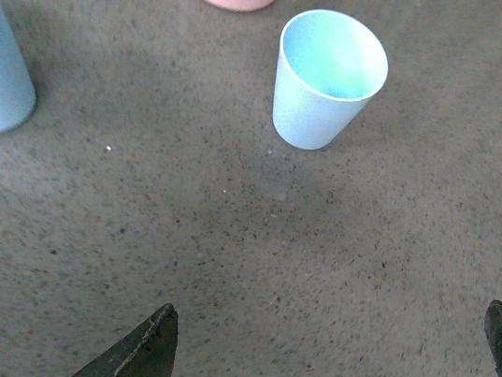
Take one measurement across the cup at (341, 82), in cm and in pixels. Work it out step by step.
Actual size ≈ 7.2 cm
Edges: (277, 75), (381, 87)
Apparent size = sqrt((381 - 277)^2 + (87 - 75)^2) = 105 px
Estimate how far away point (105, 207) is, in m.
0.26
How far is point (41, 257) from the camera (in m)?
0.24
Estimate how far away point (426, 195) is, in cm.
33.8
